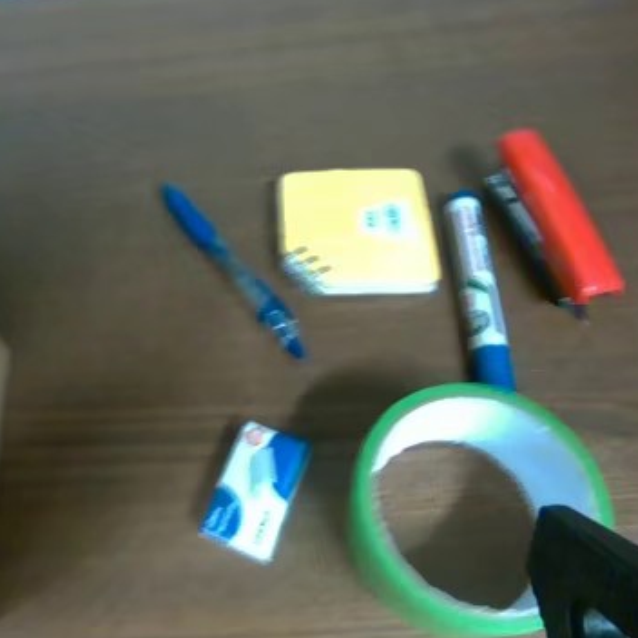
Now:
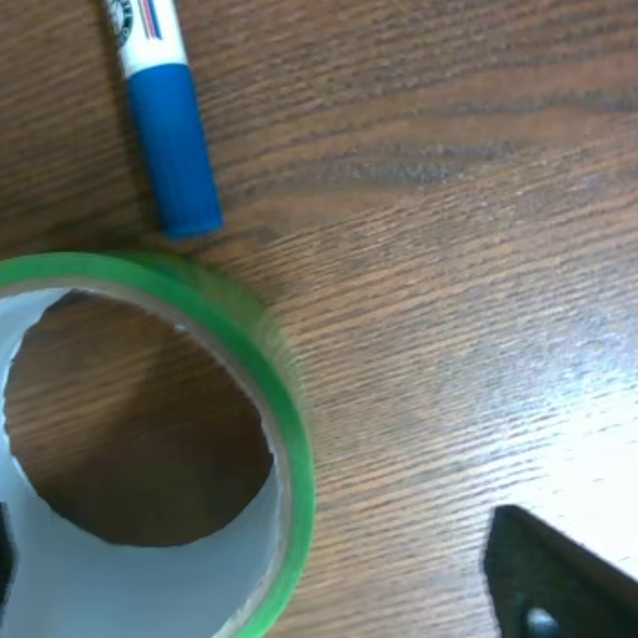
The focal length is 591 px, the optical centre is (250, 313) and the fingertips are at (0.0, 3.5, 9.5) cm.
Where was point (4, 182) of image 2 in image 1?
[394, 381]
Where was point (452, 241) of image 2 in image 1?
out of view
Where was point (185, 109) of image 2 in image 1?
[505, 368]
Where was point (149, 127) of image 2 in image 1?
[486, 372]
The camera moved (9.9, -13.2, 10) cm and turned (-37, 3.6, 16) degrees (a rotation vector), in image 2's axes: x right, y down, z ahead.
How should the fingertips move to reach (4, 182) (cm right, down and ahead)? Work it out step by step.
In image 1: (394, 381)
Lens distortion: small
Without the rotation = (394, 381) rotated by (37, -3.6, -16) degrees = (330, -75)
Disparity in x = 330 - 4 = 326 px
Pixels from centre = 330 - 250 = 80 px
Depth = (focal length * move right - pixels from centre * move ahead) / disparity = (591 * 9.9 - 80 * 10) / 326 = (5850.9 - 800) / 326 = 5050.9 / 326 = 15.5 cm
Right of the camera = (x - centre x) * depth / focal length = (4 - 250) * 15.5 / 591 = -6.5 cm
Down from the camera = (y - centre y) * depth / focal length = (182 - 313) * 15.5 / 591 = -3.4 cm
Offset = (right, down, depth) - fingertips = (-6.5, -3.4, 15.5) - (0.0, 3.5, 9.5) = (-6.5, -6.9, 6.0) cm
Between the fingers? no
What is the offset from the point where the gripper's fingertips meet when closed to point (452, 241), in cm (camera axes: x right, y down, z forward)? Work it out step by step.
In image 1: out of view, so can't triangulate
Depth by eye ≈ 14.8 cm
Right of the camera = (x - centre x) * depth / focal length = (452 - 250) * 14.8 / 591 = 5.1 cm
Down from the camera = (y - centre y) * depth / focal length = (241 - 313) * 14.8 / 591 = -1.8 cm
Offset = (right, down, depth) - fingertips = (5.1, -1.8, 14.8) - (0.0, 3.5, 9.5) = (5.1, -5.3, 5.3) cm
Between the fingers? no
